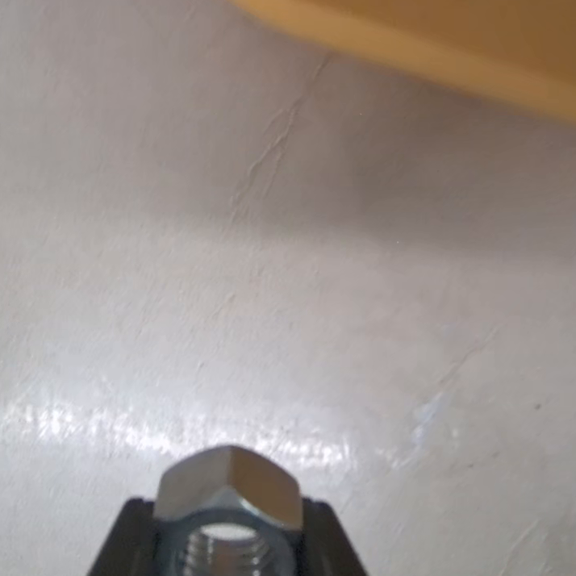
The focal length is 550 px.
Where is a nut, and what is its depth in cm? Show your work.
Location: (228, 498)
Edge pixels: (159, 531), (299, 531)
Span in the image = 299 − 159 = 140 px
Actual span ≈ 2.2 cm
Distance = focal length × actual span ÷ span in the image = 550 × 2.2 ÷ 140 = 8.6 cm
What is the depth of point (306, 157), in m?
0.177
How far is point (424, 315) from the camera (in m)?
0.181
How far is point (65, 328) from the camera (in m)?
0.189
